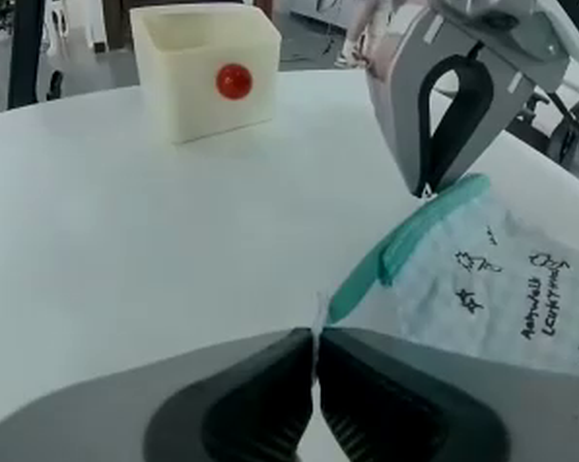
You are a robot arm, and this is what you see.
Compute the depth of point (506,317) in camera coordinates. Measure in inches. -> Estimated at 4.6 inches.
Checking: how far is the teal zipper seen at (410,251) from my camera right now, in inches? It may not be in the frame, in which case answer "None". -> The camera is 6.0 inches from the teal zipper seen at (410,251).
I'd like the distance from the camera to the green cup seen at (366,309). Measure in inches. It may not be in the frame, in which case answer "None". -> None
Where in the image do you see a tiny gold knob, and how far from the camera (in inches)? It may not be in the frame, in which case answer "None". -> None
